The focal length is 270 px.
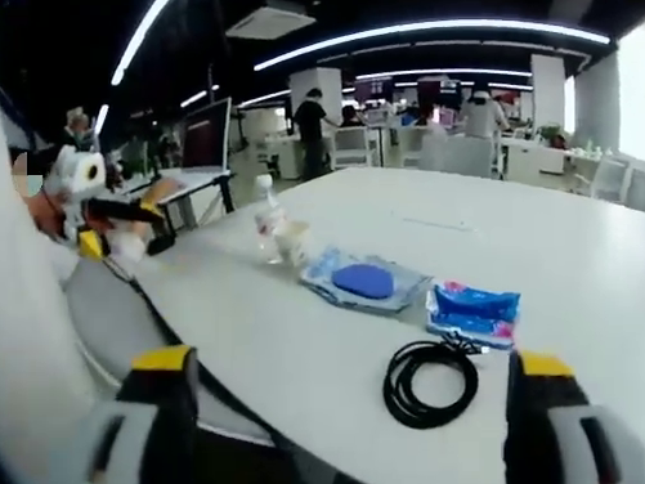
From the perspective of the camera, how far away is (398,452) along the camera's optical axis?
0.621 ft

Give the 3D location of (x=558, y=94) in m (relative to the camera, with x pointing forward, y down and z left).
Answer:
(3.070, -2.858, -4.435)

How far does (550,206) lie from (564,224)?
0.159 m

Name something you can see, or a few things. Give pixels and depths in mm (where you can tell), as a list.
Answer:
- bottle (267, 213): 506 mm
- pouch (364, 281): 439 mm
- cable (430, 379)

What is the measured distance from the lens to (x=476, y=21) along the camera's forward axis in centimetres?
233.3

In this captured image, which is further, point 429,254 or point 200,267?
point 200,267

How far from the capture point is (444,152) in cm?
137.3

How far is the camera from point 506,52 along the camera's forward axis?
135.95 inches

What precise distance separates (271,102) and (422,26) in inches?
151.41

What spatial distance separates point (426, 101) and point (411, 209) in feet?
9.839

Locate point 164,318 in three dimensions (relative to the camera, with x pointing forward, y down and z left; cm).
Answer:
(41.3, 13.8, 28.9)

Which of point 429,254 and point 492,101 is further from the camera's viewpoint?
point 492,101

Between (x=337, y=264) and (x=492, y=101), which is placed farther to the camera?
(x=492, y=101)

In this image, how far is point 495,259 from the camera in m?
0.452

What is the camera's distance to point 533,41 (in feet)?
8.643

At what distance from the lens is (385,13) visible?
2849 millimetres

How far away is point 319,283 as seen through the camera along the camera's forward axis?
0.454 metres

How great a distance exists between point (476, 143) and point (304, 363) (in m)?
1.440
